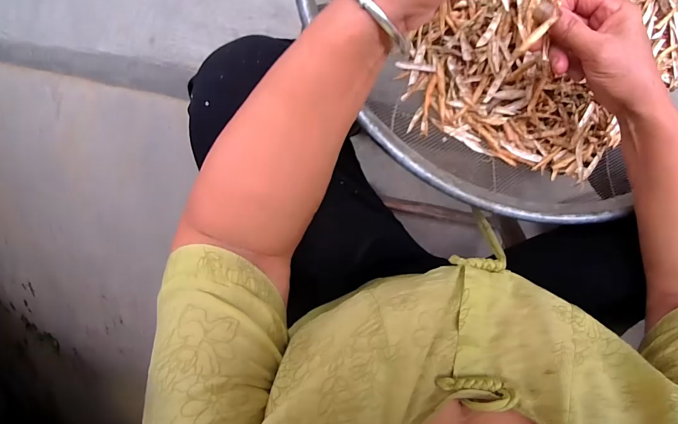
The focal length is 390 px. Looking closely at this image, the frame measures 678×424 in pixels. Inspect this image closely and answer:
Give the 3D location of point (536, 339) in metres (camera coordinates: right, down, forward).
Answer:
(0.119, 0.086, 0.218)

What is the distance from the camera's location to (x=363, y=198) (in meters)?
0.384

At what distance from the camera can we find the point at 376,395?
0.604ft

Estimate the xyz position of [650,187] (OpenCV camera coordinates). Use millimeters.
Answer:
(234, -12, 230)

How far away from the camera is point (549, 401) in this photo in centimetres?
19.0

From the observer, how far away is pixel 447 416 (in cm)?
20.6

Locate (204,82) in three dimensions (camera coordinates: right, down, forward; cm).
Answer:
(-11.3, -9.6, 29.0)

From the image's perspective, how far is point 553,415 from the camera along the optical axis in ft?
0.602

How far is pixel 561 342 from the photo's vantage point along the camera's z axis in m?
0.213

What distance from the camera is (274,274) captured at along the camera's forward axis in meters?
0.294

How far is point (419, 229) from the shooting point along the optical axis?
2.738ft

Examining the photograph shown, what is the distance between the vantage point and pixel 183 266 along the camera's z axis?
9.83 inches

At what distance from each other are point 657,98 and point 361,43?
20.8 centimetres
